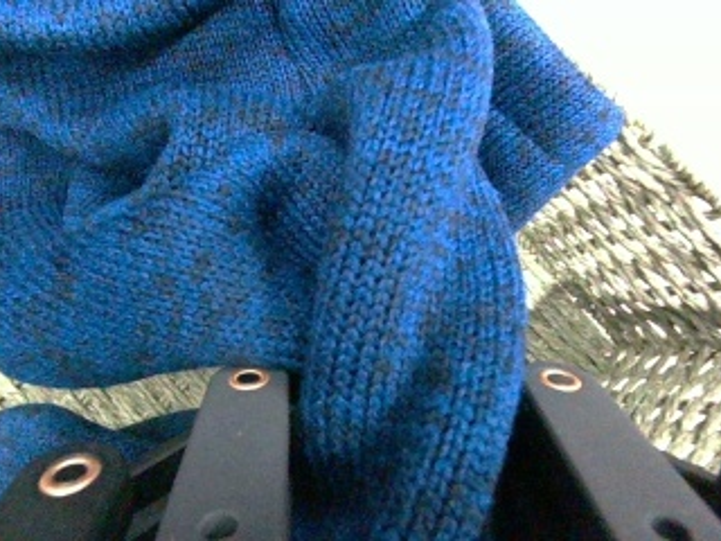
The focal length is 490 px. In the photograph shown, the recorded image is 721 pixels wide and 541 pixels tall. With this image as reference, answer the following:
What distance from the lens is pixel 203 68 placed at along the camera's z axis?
0.102 meters

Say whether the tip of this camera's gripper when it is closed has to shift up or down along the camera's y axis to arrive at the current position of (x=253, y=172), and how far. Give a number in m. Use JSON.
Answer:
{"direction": "up", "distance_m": 0.025}

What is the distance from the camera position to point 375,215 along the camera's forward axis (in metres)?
0.072

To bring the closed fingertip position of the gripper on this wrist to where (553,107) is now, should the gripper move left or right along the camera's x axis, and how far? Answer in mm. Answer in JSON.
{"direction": "right", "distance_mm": 34}

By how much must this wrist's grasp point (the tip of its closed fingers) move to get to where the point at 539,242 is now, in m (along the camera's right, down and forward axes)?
(0.087, -0.022, 0.137)

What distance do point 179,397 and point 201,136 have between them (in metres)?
0.167

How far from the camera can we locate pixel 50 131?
0.097 meters

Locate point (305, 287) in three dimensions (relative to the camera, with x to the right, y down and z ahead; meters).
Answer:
(-0.010, 0.003, 0.084)

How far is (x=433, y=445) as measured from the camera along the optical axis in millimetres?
66

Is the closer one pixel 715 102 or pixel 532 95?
pixel 532 95

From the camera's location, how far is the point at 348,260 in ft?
0.237

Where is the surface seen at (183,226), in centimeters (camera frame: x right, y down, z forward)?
(-3.0, -0.8, 8.2)

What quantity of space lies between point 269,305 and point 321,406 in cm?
2.0

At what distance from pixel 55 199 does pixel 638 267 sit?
0.207 m

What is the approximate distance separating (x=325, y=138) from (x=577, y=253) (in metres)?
0.180

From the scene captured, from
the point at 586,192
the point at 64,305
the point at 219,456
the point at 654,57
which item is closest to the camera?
the point at 219,456

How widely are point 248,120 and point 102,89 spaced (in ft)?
0.123

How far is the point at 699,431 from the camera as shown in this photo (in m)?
0.187

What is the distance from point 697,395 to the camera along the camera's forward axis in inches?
7.73

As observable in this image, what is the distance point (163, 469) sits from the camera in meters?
0.068

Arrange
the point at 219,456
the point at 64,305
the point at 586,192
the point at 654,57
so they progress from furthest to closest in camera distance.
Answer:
the point at 654,57
the point at 586,192
the point at 64,305
the point at 219,456

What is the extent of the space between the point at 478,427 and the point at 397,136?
43mm

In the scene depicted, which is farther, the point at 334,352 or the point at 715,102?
the point at 715,102

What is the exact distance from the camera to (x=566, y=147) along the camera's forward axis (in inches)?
3.77

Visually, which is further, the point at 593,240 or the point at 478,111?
the point at 593,240

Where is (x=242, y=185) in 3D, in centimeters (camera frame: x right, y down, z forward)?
(-2.1, -1.5, 8.4)

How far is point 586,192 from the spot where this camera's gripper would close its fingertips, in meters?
0.126
